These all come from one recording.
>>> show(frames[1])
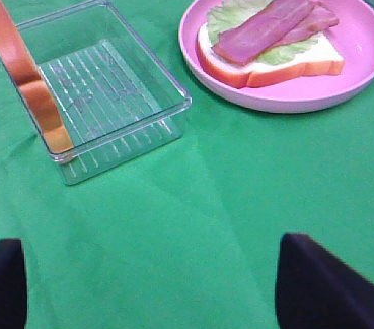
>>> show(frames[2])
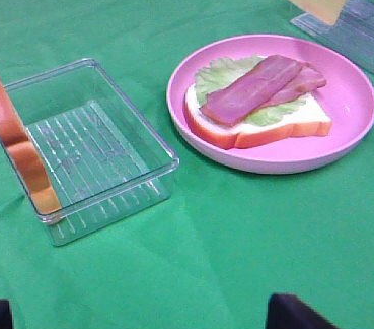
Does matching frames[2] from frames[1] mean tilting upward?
Yes
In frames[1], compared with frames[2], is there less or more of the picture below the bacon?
More
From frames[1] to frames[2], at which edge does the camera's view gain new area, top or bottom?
Top
